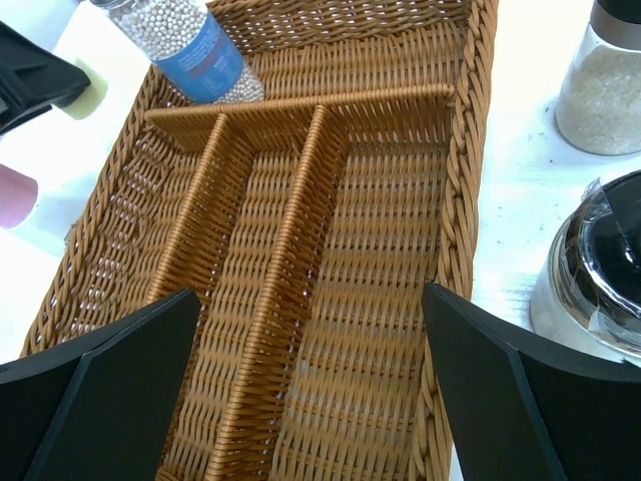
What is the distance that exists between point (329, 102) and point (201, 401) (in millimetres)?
218

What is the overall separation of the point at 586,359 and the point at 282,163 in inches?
10.76

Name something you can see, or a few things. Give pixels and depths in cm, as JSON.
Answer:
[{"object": "black-capped jar", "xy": [596, 281], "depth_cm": 12.1}, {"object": "tray", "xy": [466, 150], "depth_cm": 20.7}]

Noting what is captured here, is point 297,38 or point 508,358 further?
point 297,38

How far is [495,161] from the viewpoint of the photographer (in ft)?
0.856

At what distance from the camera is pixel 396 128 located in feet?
0.875

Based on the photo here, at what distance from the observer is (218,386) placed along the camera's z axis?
10.52 inches

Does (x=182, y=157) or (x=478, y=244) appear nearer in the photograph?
(x=478, y=244)

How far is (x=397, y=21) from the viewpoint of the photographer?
1.035ft

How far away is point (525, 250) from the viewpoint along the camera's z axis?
234 mm

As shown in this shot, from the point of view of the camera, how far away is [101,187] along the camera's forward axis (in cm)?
32.0

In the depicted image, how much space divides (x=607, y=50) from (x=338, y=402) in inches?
9.04

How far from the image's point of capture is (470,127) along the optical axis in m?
0.207

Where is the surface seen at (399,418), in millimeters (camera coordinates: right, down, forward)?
(43, 97, 219)

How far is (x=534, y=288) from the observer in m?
0.211

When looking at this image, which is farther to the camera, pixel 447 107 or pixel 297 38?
pixel 297 38

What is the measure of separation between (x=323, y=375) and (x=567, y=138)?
212 mm

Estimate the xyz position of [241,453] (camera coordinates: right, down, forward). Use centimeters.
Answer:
(-4.3, 11.1, 20.7)
